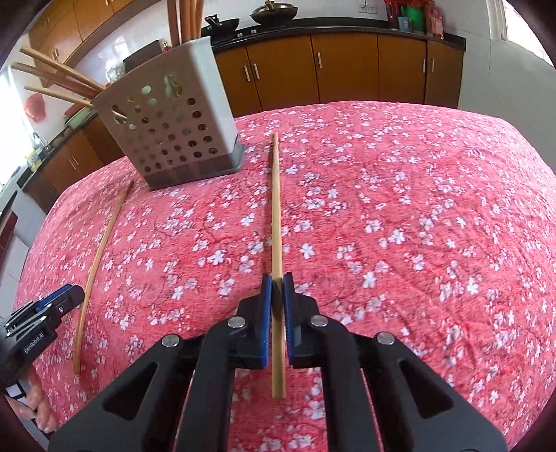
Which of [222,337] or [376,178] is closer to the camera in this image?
[222,337]

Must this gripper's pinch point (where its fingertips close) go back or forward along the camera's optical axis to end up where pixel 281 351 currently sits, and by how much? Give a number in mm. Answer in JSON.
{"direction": "back", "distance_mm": 27}

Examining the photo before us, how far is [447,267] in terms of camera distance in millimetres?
112

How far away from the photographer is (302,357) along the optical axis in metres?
0.07

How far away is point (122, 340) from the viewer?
4.74 inches

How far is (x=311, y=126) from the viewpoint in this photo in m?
0.26

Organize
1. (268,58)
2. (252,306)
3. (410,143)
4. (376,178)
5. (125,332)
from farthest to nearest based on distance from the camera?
(268,58), (410,143), (376,178), (125,332), (252,306)

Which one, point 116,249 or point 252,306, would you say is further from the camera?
point 116,249

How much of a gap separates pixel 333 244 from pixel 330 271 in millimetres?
21

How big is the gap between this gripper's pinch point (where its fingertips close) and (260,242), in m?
0.04

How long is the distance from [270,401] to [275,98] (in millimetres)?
1438

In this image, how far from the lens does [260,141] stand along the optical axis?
252mm

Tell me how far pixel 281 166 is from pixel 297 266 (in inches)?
4.48

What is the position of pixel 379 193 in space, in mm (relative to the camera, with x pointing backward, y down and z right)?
(-167, -28, 87)

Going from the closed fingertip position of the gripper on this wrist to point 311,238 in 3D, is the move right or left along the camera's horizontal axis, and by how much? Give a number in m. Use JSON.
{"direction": "right", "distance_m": 0.023}

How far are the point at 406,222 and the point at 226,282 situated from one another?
0.14 meters

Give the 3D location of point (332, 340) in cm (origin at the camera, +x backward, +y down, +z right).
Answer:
(-6.6, 4.0, 1.9)

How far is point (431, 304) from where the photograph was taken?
0.333ft

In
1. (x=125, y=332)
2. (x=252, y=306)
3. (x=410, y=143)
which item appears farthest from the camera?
(x=410, y=143)

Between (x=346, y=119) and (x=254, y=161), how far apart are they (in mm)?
144

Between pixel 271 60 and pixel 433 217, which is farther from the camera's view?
pixel 271 60

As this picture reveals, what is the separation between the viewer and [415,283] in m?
0.11

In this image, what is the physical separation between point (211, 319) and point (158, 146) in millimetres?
178

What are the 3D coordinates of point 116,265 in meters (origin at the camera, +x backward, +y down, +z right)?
(-0.170, 0.039, -0.163)

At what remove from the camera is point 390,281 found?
0.12 m

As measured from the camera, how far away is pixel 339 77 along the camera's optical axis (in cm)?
106.5

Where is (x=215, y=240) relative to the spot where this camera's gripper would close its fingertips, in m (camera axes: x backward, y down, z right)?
(-0.037, -0.025, -0.050)
